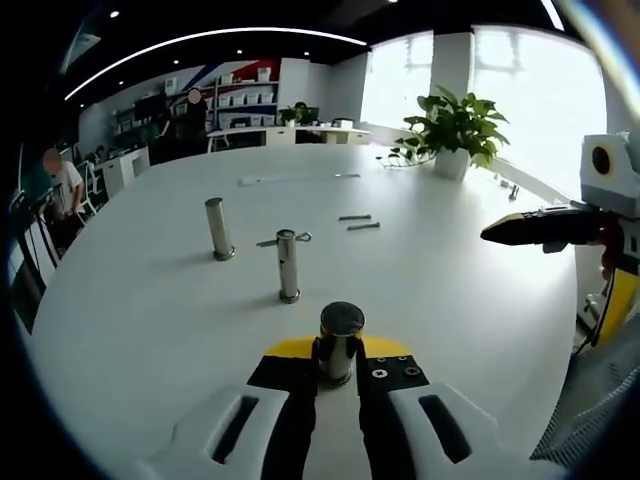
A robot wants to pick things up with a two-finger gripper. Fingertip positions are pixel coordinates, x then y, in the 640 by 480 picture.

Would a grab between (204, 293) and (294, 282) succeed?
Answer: No

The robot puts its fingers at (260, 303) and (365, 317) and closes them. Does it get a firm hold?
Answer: No

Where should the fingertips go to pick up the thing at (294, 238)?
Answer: [[245, 263], [330, 271]]

